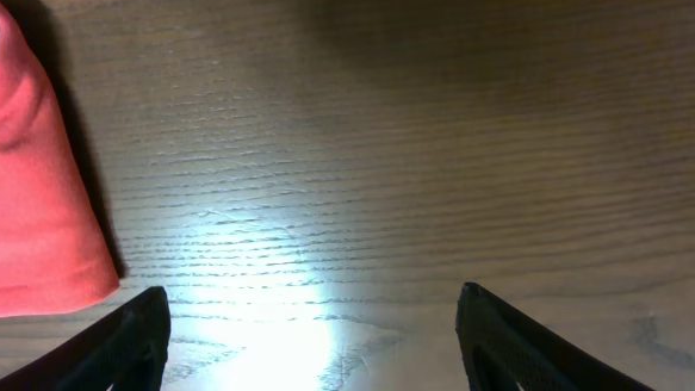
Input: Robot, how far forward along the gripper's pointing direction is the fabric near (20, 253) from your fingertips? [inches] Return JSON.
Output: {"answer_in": 3.3}
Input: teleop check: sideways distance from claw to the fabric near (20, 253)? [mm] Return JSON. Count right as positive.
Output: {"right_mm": -145}
